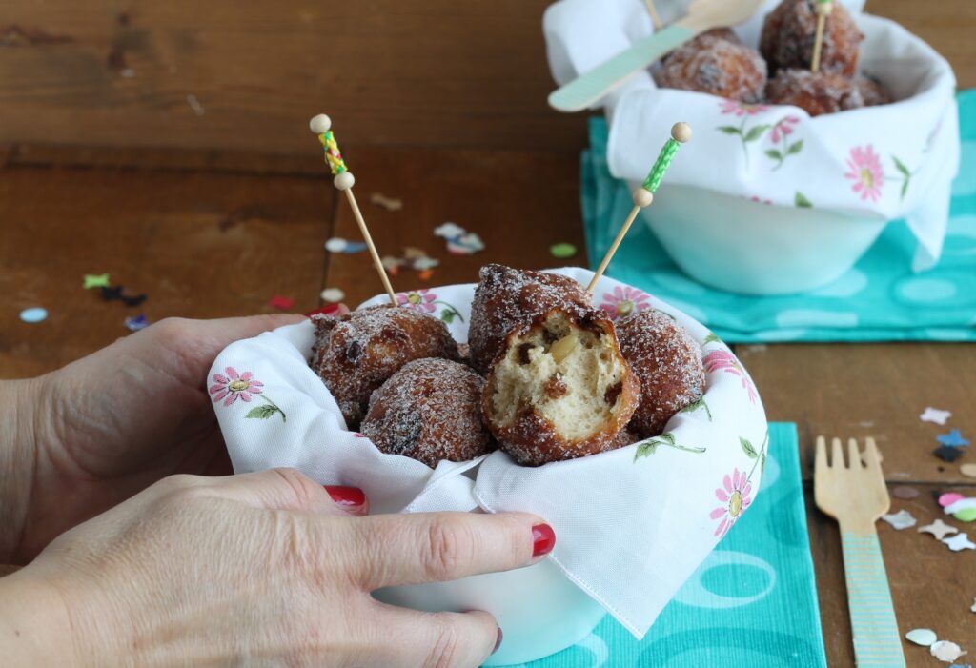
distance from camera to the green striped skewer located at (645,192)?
47 cm

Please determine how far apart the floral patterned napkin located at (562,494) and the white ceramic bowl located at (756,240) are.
23 cm

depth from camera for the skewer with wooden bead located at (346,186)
48 cm

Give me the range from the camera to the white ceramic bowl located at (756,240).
64 cm

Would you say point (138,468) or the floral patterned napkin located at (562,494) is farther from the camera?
point (138,468)

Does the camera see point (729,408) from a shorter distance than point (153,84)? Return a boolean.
true

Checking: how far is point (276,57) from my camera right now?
78 cm

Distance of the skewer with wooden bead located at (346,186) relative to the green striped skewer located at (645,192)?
9 cm

